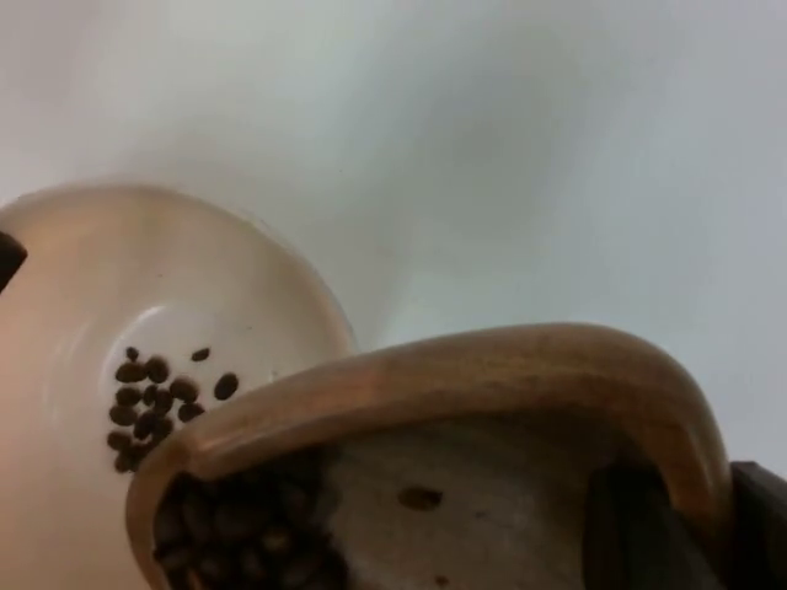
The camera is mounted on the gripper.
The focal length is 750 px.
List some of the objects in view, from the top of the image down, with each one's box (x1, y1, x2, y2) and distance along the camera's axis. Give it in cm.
white bowl: [0, 186, 353, 590]; 31.8 cm
coffee bean: [144, 356, 170, 384]; 32.2 cm
coffee bean: [114, 361, 146, 384]; 32.2 cm
coffee bean: [214, 372, 239, 401]; 32.2 cm
coffee bean: [170, 377, 198, 403]; 32.2 cm
coffee bean: [141, 385, 157, 407]; 32.1 cm
coffee bean: [154, 388, 173, 415]; 32.1 cm
coffee bean: [177, 403, 204, 423]; 32.0 cm
coffee bean: [109, 406, 138, 427]; 32.1 cm
coffee bean: [133, 411, 159, 440]; 32.1 cm
coffee bean: [107, 430, 132, 451]; 32.1 cm
coffee bean: [182, 492, 213, 545]; 11.4 cm
coffee bean: [214, 500, 269, 545]; 11.6 cm
coffee bean: [154, 503, 187, 547]; 11.5 cm

